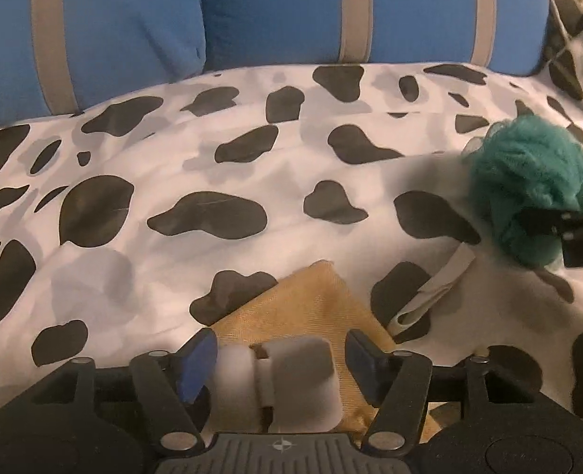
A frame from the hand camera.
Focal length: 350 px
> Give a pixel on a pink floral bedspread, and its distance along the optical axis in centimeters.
Not in frame
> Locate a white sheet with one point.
(170, 272)
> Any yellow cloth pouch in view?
Yes
